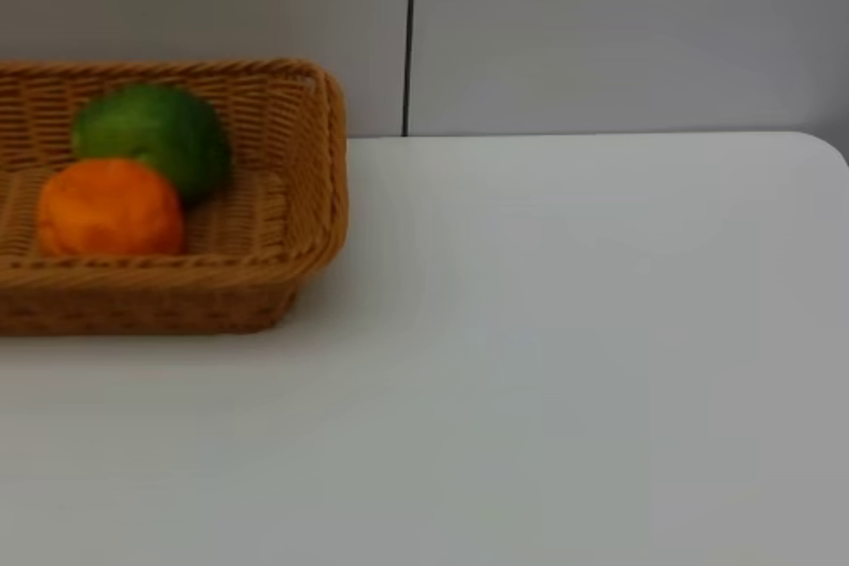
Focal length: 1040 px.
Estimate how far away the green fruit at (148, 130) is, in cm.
59.0
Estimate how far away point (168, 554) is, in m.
0.46
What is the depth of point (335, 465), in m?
0.50
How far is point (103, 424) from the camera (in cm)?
51.6
